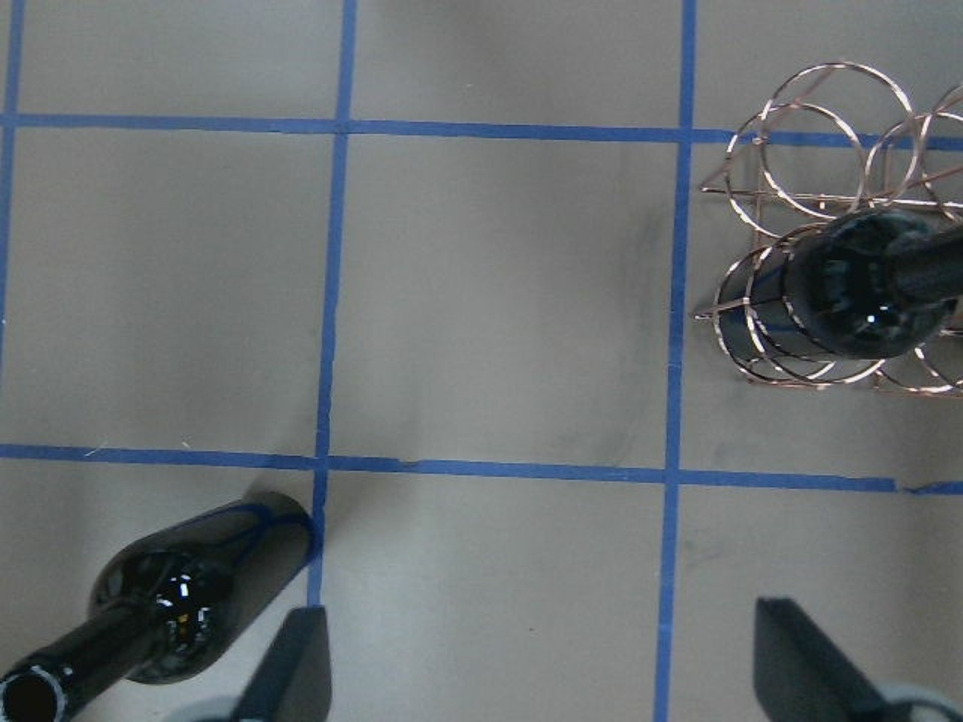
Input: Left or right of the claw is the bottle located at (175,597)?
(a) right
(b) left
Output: b
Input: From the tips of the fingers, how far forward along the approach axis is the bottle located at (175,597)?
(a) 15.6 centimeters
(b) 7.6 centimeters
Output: a
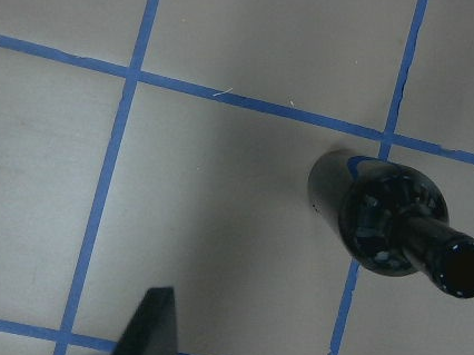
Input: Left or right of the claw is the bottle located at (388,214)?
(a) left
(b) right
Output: b
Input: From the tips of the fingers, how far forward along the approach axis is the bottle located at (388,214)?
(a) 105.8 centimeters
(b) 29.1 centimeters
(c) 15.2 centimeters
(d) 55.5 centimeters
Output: c
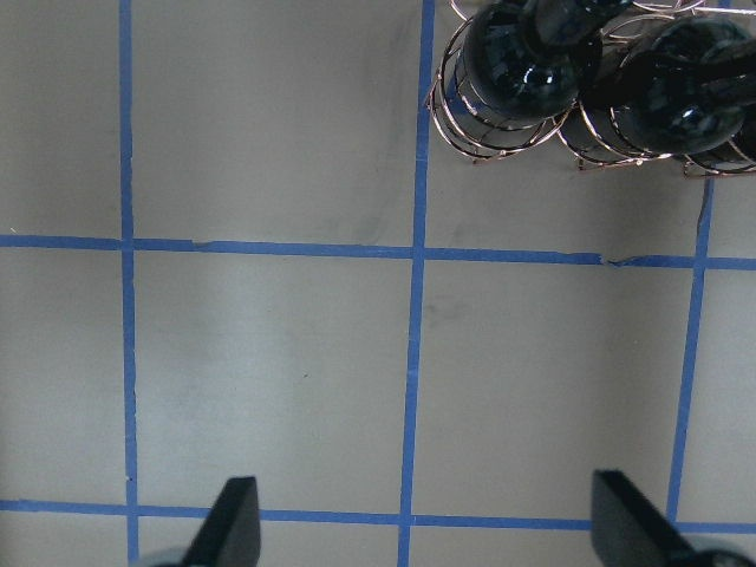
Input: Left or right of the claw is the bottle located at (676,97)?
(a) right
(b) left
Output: a
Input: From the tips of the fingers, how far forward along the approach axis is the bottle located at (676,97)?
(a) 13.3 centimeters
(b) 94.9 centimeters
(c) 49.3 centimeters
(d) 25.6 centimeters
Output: a
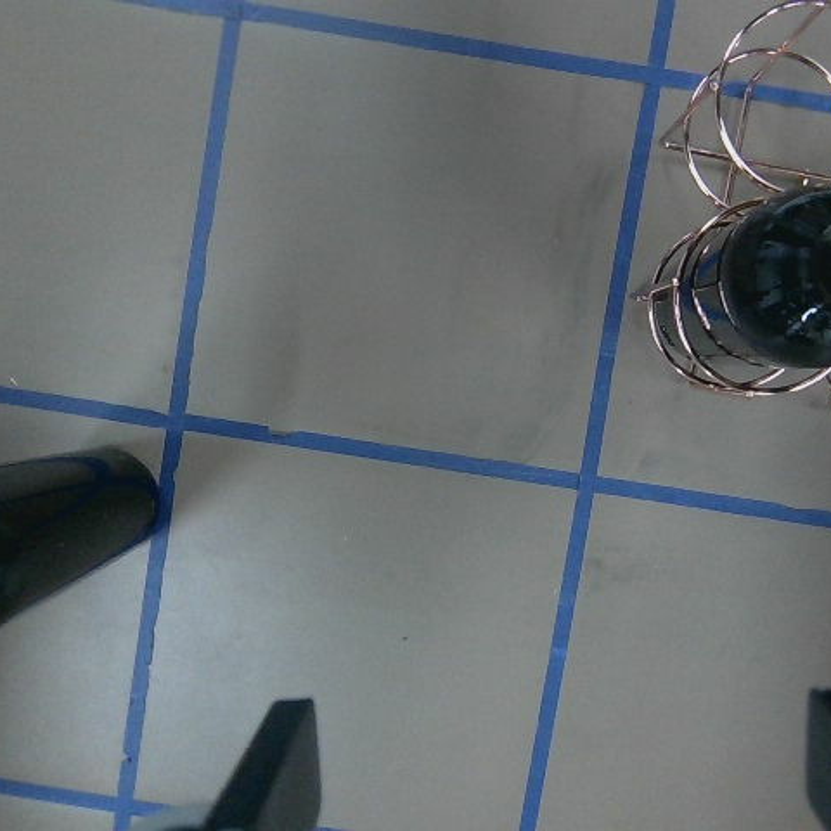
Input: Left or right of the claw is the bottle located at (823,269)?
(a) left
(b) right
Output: b
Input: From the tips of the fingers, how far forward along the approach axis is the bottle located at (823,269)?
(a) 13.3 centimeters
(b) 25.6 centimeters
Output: a
